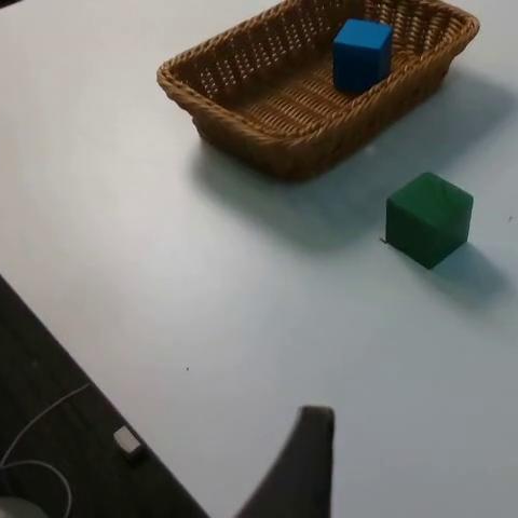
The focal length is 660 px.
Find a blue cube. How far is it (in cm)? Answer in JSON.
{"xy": [363, 45], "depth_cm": 65.0}
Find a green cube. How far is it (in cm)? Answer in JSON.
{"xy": [430, 210], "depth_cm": 50.4}
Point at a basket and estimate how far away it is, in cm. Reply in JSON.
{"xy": [259, 96], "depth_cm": 69.4}
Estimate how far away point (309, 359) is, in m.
0.474
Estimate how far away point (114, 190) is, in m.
0.610
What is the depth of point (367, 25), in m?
0.677
